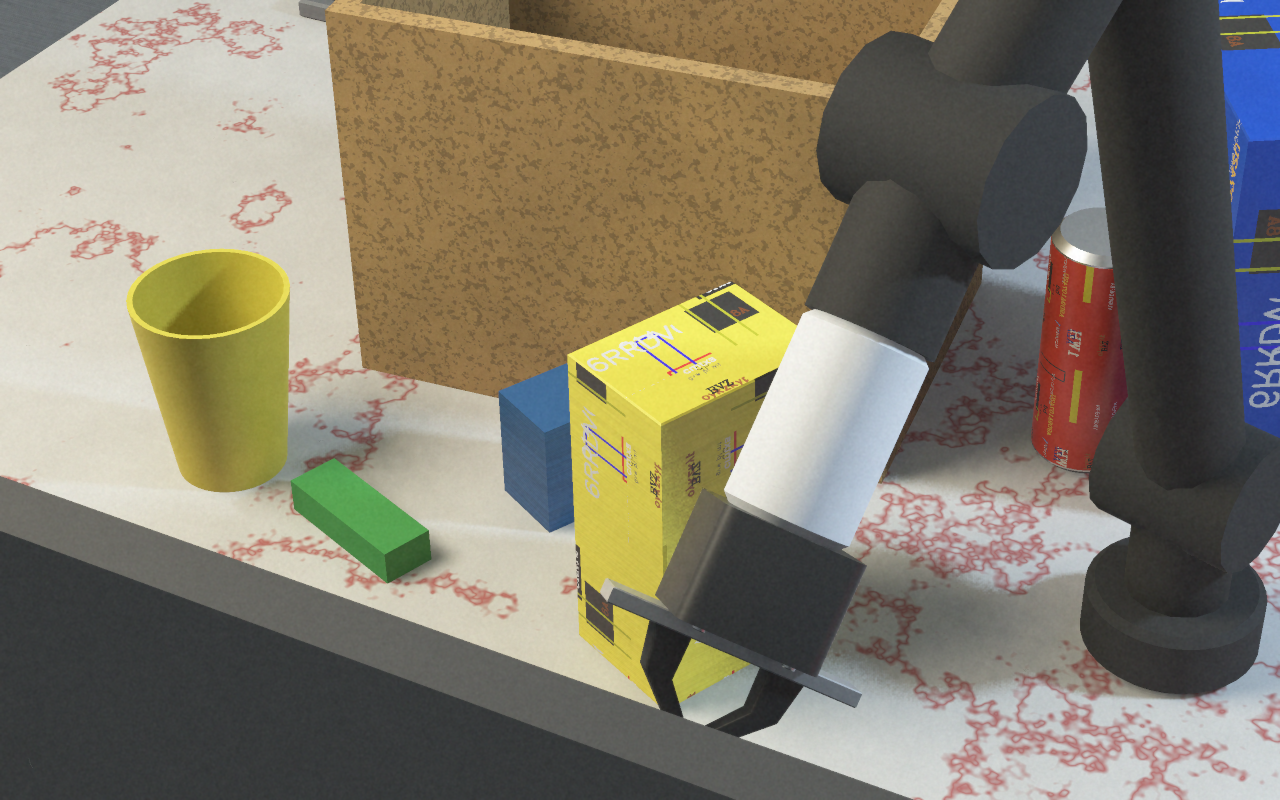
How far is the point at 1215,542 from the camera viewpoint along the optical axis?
1.036 m

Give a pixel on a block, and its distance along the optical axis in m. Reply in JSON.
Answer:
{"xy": [361, 520], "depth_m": 1.181}

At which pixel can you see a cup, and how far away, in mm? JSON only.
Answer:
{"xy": [222, 372], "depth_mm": 1176}

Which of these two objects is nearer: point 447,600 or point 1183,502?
point 1183,502

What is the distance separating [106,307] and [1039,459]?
54.0 centimetres

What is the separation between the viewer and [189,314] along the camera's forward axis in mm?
1234

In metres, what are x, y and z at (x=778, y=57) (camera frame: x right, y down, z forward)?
(0.077, -0.191, 1.327)

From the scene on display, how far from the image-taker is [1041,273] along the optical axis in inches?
54.49

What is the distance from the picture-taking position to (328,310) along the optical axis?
53.76 inches

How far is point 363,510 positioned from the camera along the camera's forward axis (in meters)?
1.187

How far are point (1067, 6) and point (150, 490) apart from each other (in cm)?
62.0

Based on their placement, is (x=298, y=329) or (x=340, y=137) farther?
(x=298, y=329)

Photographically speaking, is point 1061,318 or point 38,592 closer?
point 38,592

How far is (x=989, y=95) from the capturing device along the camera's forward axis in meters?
0.791

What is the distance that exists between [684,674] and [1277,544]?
316 mm

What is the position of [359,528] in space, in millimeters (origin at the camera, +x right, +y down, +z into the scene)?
(-139, 64, 1176)

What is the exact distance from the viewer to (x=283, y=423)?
1.230 metres

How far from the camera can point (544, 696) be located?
0.621 m

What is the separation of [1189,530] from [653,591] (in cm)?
23.8
